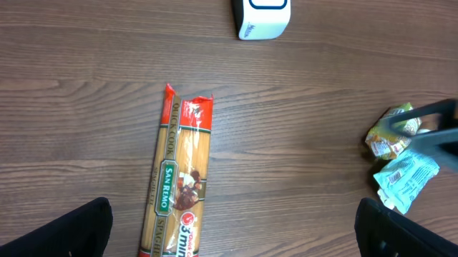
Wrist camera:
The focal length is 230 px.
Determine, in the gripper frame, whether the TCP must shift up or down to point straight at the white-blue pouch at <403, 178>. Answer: Move the gripper down.
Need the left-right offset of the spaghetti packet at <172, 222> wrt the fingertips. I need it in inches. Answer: Best guess: 3.2 inches left.
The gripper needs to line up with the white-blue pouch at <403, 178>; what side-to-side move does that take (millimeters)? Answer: It's 310 millimeters right.
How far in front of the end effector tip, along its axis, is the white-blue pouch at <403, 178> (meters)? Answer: 0.261 meters forward.
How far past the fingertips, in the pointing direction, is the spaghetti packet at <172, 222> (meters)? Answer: 0.165 meters.
